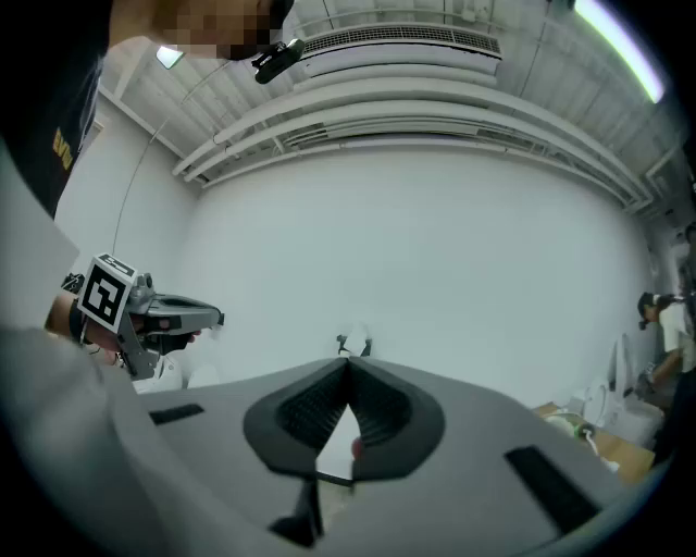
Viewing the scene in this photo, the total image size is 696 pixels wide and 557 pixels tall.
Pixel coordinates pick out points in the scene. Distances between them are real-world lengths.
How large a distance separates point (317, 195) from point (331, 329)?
901 millimetres

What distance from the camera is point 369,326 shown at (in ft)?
2.710

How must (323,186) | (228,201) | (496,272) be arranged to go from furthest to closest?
(228,201) → (323,186) → (496,272)

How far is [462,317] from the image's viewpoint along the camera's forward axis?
722 mm

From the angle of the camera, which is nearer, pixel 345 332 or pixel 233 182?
pixel 345 332

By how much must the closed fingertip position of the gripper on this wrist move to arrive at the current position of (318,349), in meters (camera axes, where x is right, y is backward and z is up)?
(-0.156, -0.753, -0.354)

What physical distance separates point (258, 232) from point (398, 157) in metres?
1.184

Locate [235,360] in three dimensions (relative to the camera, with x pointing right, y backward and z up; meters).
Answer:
(-0.805, -0.970, -0.606)

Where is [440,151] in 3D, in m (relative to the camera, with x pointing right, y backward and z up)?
(0.690, -0.944, 0.922)

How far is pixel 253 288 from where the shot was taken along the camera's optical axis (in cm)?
104.5

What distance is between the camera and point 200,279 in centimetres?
122.9

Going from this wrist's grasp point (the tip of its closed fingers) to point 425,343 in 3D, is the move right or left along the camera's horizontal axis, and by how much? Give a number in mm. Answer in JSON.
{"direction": "right", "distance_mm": 397}

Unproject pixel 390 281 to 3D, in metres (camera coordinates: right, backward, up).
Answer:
(0.229, -0.849, -0.025)

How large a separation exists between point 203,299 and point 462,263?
1.938 meters

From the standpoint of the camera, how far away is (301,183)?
115.3 centimetres

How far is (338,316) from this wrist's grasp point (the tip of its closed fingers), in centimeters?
78.6

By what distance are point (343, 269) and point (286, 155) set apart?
3.689 feet

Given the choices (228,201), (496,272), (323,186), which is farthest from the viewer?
(228,201)

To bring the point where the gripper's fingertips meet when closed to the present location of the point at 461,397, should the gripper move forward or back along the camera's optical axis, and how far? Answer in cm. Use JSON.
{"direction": "back", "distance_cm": 5.4}

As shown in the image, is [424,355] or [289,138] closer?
[424,355]

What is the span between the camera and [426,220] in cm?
87.2

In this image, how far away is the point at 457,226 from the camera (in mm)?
820

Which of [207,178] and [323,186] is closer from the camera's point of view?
[323,186]

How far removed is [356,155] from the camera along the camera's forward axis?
1098 mm

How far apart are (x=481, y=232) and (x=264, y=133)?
166.3 centimetres

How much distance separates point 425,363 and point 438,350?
9.2 centimetres

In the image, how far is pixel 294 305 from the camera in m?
0.949
